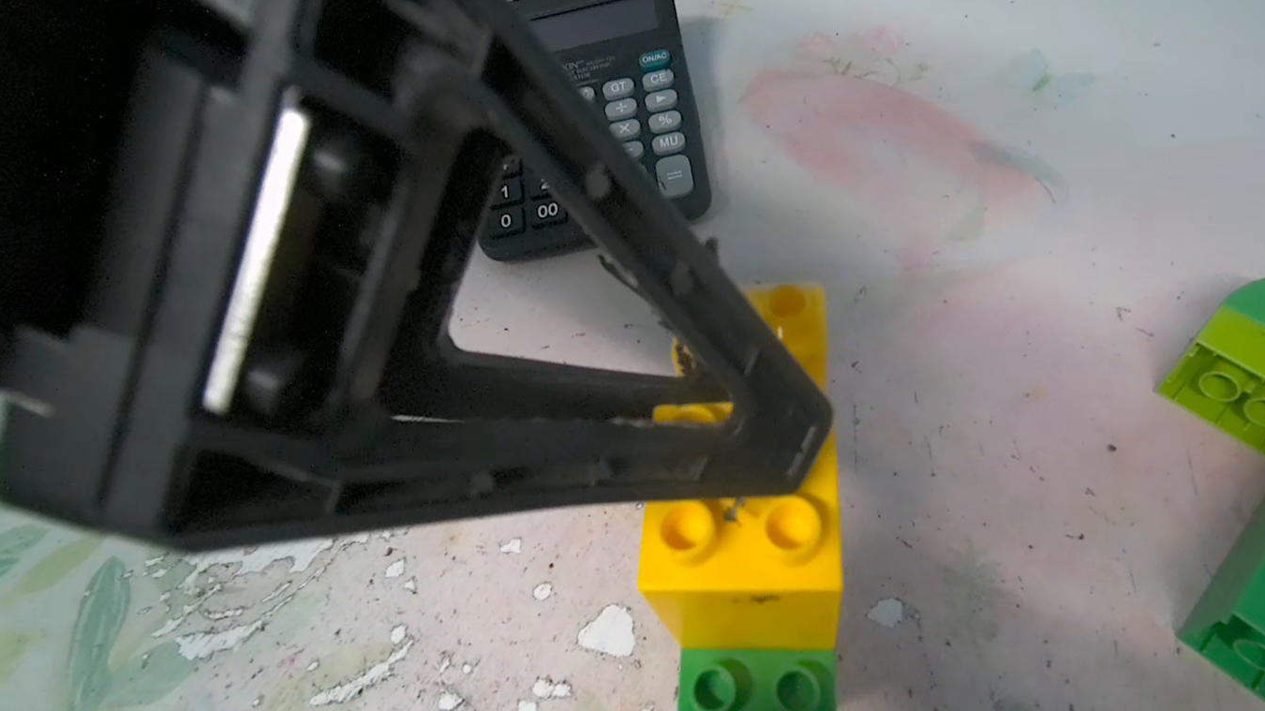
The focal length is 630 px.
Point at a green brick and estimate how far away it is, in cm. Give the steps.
Pixel: (751, 693)
Opposite edges: (679, 695), (835, 696)
Size in pixels = √((835 − 679)² + (696 − 695)²) = 156 px
Real size ≈ 2.9 cm
Depth = focal length × real size ÷ size in pixels = 630 × 2.9 ÷ 156 = 11.7 cm
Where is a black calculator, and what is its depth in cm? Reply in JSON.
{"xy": [608, 25], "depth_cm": 35.7}
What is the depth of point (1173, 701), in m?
0.204
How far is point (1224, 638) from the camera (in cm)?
20.1
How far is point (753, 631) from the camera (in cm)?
11.2
